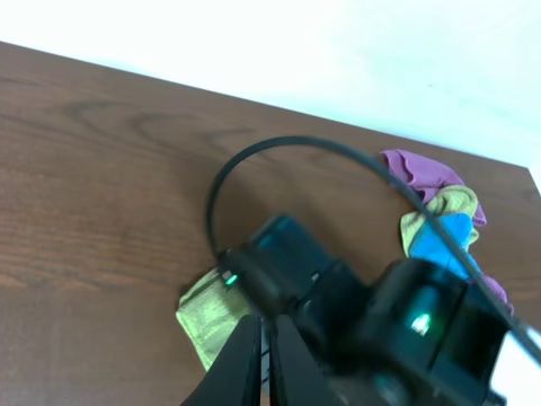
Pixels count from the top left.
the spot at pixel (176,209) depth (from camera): 52 cm.
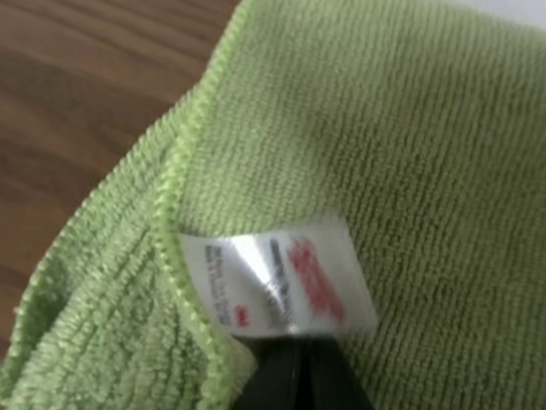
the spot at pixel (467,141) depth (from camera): 14 cm.
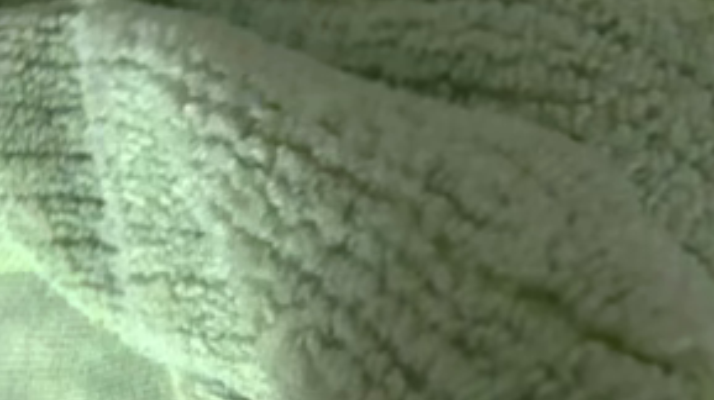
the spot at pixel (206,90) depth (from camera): 13 cm.
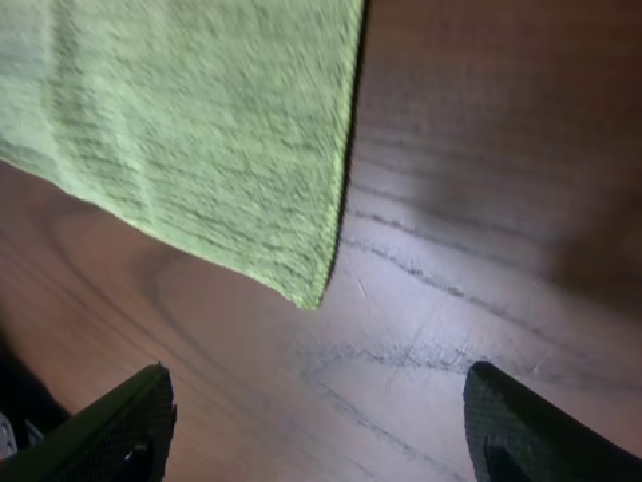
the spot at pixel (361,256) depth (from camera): 14 cm.
